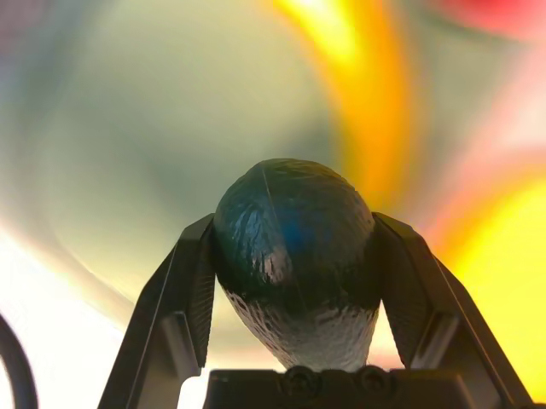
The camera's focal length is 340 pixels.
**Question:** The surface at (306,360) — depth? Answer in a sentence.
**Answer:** The distance between the lens and the surface at (306,360) is 0.108 m.

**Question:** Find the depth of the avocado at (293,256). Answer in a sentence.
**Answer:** In camera coordinates, the avocado at (293,256) has a depth of 0.093 m.

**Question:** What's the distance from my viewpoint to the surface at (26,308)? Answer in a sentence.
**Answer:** From where the picture was taken, the surface at (26,308) is about 0.180 m away.

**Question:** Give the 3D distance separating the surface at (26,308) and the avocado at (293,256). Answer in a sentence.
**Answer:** In the real scene, the surface at (26,308) and the avocado at (293,256) are separated by 0.169 m, point to point.

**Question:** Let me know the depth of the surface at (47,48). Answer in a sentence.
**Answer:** The range from the camera to the surface at (47,48) is 0.158 m.

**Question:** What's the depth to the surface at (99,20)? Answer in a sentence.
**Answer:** Seen from the camera, the surface at (99,20) lies at a depth of 0.157 m.

